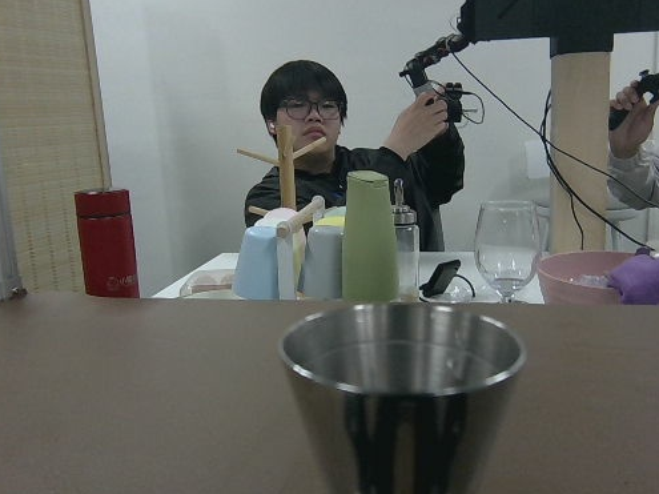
What is the depth value of the spot at pixel column 583, row 24?

Somewhere near 1113 mm.

What's the camera depth reading for the spot at pixel column 234, row 404?

I'd say 458 mm.

Measure how far the spot at pixel column 241, row 57 and the spot at pixel column 234, row 404 are from each other.

Somewhere around 2258 mm.

Tell me: the spot at pixel column 547, row 482 or the spot at pixel column 188, row 44, which is nearer the camera?

The closer one is the spot at pixel column 547, row 482.

distance from camera to the spot at pixel column 241, row 57?

That's 2515 mm.

Are the camera and the spot at pixel column 353, row 47 separated by more than 1400 mm? (yes/no)

Yes.

What is the distance between the camera and the spot at pixel column 369, row 269?

Its depth is about 724 mm.

